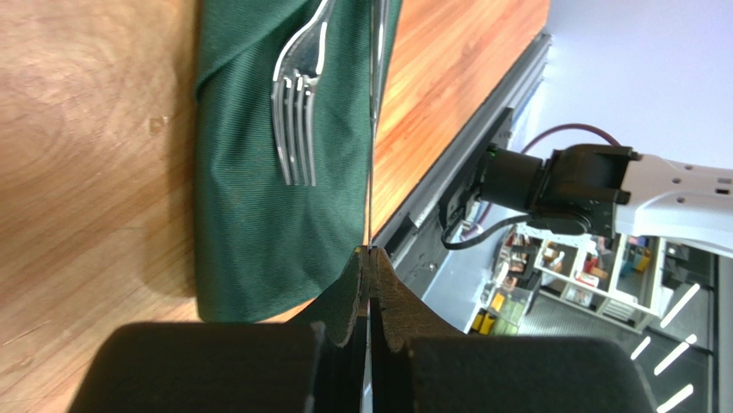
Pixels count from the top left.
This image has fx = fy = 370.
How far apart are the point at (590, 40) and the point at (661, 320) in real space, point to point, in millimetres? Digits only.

4143

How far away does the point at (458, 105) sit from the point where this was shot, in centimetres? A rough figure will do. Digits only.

33

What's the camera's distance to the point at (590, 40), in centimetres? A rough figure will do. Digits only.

56

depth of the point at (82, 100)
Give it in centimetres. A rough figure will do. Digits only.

9

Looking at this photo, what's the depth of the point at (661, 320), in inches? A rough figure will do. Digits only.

141

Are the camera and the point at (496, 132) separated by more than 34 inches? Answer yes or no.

no

